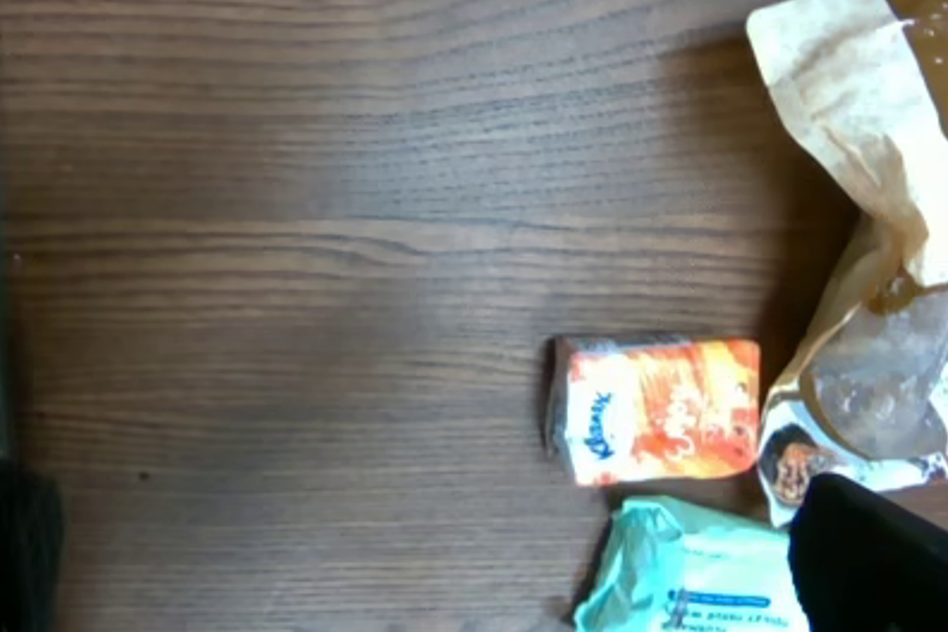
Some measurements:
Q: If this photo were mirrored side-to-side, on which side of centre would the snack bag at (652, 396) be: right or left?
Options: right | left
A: left
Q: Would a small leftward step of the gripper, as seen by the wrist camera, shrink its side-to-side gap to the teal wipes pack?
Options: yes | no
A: no
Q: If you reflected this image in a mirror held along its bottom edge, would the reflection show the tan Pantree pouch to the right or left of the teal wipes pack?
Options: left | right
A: right
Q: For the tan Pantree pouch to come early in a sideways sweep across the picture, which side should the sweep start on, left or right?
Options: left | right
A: right
